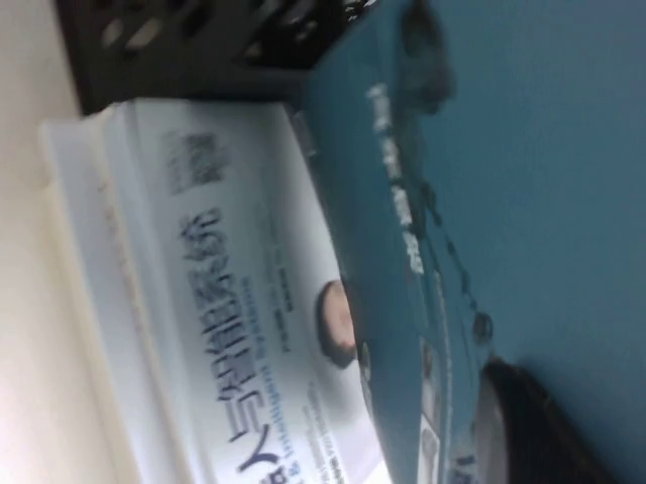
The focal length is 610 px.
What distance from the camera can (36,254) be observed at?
10.75 inches

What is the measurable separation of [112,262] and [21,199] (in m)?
0.051

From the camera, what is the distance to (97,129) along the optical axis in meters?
0.253

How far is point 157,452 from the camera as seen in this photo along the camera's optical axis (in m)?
0.270

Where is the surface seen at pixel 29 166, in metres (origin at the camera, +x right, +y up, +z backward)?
(-0.129, 0.037, -0.275)

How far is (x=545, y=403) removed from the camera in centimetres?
9.1

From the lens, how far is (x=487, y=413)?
0.342ft

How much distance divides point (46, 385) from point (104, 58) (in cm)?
15.1

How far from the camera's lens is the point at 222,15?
0.838 feet

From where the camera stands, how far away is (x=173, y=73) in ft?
0.874

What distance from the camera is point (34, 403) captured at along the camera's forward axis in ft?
0.863

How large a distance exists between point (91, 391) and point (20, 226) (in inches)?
3.21

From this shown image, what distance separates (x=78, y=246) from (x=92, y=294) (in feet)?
0.069

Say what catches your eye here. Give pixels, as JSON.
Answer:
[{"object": "man-in-suit book", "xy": [233, 304]}]

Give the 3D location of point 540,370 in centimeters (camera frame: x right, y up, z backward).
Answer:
(3.8, -2.1, -10.5)
